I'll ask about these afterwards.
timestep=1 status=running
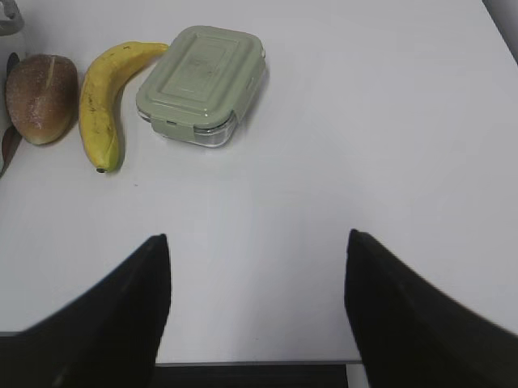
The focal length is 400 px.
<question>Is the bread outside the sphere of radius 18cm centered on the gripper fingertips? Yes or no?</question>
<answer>Yes</answer>
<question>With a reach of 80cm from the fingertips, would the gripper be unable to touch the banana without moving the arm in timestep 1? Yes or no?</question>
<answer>No</answer>
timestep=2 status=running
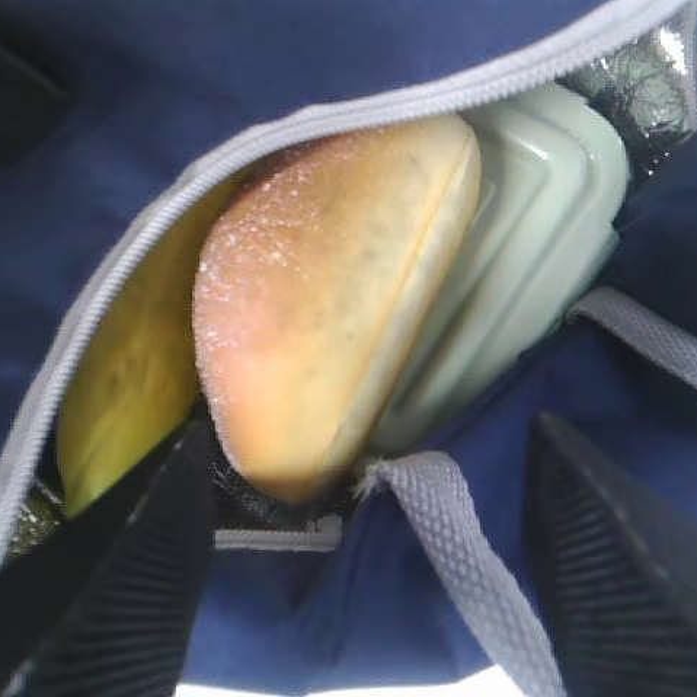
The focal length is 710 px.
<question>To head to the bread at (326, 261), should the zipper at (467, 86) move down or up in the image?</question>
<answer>Down</answer>
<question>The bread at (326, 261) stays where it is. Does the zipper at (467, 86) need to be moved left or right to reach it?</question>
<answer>Left</answer>
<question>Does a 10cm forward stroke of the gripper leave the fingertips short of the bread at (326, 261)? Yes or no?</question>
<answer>No</answer>
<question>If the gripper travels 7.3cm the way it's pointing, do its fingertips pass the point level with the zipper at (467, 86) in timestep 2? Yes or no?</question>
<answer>Yes</answer>
